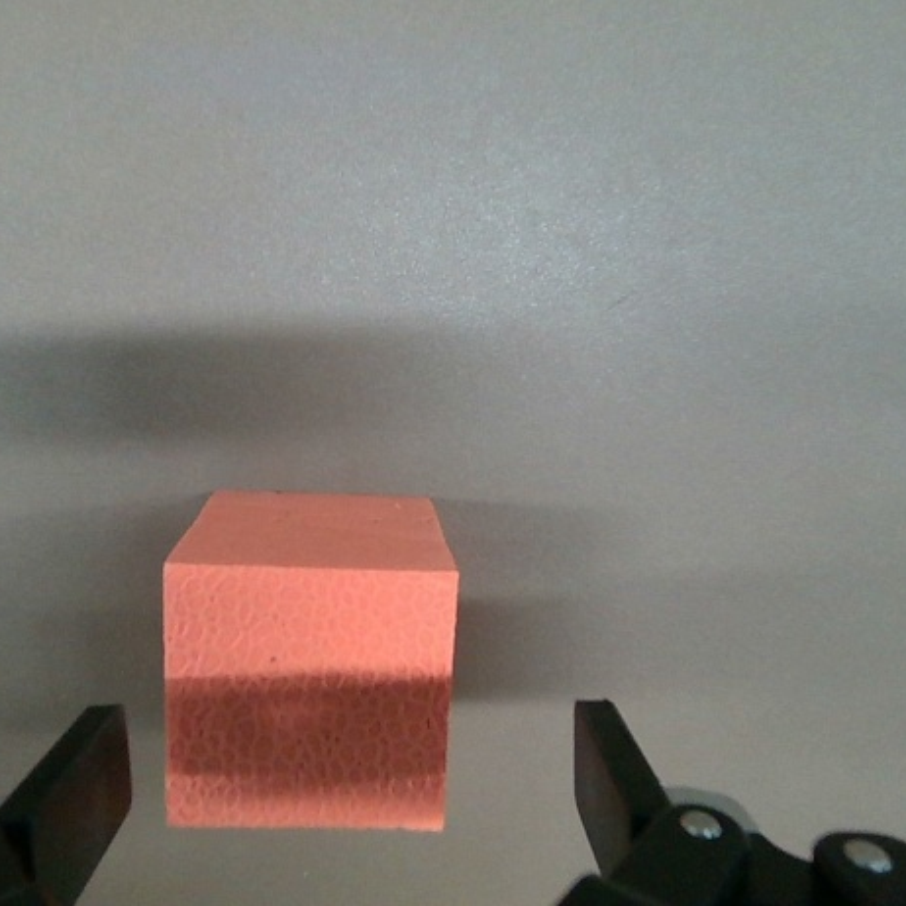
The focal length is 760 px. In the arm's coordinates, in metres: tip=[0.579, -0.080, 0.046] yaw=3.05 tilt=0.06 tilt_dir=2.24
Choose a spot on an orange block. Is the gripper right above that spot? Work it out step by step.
Orange block: at (308, 603)
Spot straight below the gripper: (352, 714)
Gap right in the image ≈ -0.009 m
Gap up in the image ≈ 0.027 m
Image right, in the arm's axes = (cos(yaw), sin(yaw)) = (cos(3.05), sin(3.05)) = (-0.996, 0.091)
Image up, in the arm's axes = (-sin(yaw), cos(yaw)) = (-0.091, -0.996)
Move = gap right · image right + gap up · image up = -0.009 · (-0.996, 0.091) + 0.027 · (-0.091, -0.996) = (0.007, -0.028) m
New position = tip + move = (0.579, -0.080) + (0.007, -0.028) = (0.586, -0.108) m
Length of the move = √(0.007² + (-0.028)²) = 0.029 m
Lined up (within 0.02 m)? 0.029 ≥ 0.02, so no
